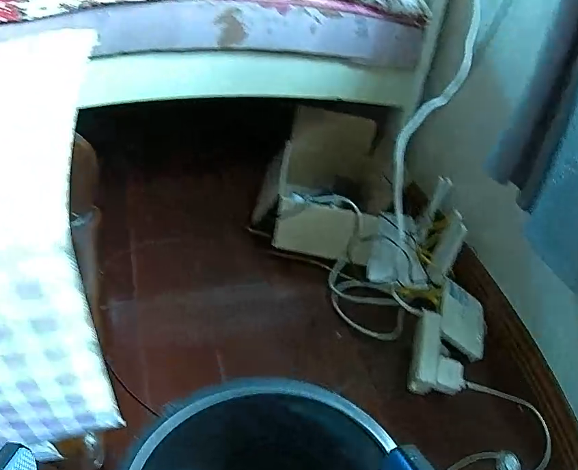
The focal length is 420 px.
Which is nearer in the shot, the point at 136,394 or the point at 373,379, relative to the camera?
the point at 136,394

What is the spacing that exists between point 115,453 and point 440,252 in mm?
676

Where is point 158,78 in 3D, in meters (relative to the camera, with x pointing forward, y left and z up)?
(0.719, 0.224, 0.300)

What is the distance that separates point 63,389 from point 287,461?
270mm

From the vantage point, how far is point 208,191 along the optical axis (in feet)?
3.23

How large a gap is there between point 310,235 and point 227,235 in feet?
0.59

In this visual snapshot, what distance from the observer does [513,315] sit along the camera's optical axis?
73.7 cm

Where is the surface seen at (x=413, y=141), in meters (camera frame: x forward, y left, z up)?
(1.011, -0.316, 0.241)

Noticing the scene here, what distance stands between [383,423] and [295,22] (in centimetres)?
71.3

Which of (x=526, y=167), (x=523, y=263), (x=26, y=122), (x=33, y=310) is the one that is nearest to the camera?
(x=33, y=310)

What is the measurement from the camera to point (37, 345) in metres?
0.21

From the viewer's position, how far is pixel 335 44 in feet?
2.60

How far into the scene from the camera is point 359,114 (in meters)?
0.98

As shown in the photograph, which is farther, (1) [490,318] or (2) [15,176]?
(1) [490,318]

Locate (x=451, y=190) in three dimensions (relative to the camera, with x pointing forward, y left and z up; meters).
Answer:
(0.906, -0.369, 0.113)

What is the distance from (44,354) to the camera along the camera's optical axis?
217 millimetres

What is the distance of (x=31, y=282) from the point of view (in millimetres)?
184

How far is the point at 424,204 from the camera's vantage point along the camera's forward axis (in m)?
0.99

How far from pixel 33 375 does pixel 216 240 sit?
0.63m

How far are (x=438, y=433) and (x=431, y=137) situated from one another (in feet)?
2.15

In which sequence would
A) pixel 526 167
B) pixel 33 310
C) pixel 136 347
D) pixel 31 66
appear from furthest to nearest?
1. pixel 136 347
2. pixel 526 167
3. pixel 31 66
4. pixel 33 310

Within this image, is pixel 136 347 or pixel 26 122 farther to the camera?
pixel 136 347

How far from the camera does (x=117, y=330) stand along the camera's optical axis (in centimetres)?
63.5
